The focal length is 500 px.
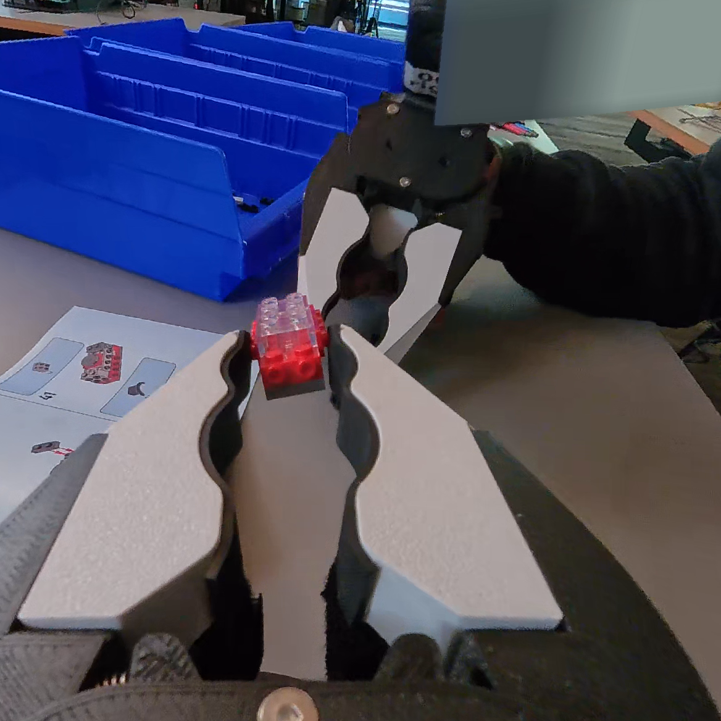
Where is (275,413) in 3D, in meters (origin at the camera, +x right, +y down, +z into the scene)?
(-0.047, 0.029, 0.263)

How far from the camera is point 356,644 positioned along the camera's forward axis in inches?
7.00

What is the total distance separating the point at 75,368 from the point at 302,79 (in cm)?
51.7

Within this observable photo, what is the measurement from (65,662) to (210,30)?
2.438ft

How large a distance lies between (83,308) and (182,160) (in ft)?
0.377

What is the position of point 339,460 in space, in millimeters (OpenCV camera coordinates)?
(-12, 50, 247)

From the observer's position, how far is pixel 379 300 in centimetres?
37.5

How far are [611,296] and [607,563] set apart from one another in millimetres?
367

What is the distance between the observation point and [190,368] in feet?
0.355

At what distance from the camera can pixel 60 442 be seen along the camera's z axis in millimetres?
194

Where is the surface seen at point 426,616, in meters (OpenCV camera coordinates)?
(0.008, 0.033, 0.065)

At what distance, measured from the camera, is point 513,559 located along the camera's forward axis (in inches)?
2.88

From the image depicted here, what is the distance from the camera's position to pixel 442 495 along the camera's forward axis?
0.270 feet

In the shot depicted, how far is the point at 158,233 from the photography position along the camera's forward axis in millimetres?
310

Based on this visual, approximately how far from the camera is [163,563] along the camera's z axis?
0.065 metres

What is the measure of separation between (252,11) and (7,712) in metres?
5.720

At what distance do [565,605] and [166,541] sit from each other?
0.181ft

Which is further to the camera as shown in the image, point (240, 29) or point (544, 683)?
point (240, 29)

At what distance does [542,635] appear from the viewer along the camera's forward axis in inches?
2.54
